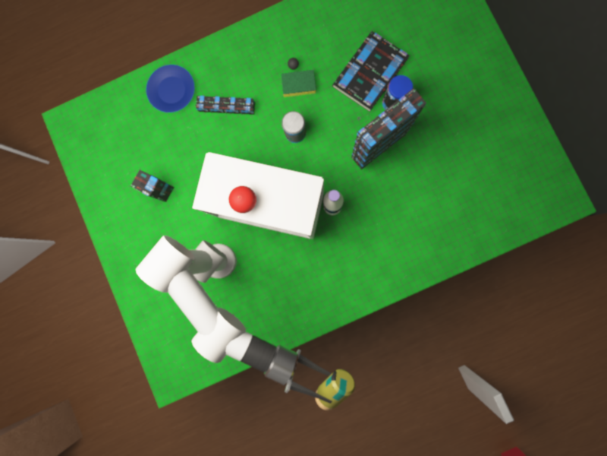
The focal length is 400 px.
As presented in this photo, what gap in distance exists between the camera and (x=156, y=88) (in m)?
1.415

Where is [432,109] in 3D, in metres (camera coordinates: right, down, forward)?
(0.441, -0.405, 1.362)

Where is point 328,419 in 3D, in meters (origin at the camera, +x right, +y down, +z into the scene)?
(0.126, 0.948, 1.978)

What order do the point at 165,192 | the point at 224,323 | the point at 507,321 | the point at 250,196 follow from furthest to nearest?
the point at 507,321 > the point at 165,192 > the point at 250,196 > the point at 224,323

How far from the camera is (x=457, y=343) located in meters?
1.971

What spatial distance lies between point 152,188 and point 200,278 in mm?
339

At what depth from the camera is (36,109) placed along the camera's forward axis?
2.185 metres

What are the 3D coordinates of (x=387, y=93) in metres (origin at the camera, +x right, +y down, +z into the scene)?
(0.265, -0.426, 1.265)

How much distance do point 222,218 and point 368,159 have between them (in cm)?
52.9

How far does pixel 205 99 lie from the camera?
1368mm

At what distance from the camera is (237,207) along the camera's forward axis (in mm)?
1064

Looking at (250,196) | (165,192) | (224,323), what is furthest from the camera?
(165,192)

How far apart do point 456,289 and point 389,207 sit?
88.5 centimetres

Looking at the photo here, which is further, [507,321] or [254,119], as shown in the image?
[507,321]

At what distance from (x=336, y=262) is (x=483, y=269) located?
1.025 m

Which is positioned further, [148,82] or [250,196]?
[148,82]

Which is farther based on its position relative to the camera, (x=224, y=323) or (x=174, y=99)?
(x=174, y=99)

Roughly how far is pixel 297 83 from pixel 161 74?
0.486 m

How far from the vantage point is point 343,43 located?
4.581ft

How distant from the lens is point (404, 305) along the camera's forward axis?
1999mm

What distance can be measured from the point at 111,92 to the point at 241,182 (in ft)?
2.265

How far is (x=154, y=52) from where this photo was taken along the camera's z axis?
85.51 inches

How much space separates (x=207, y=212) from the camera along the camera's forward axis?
1242 mm
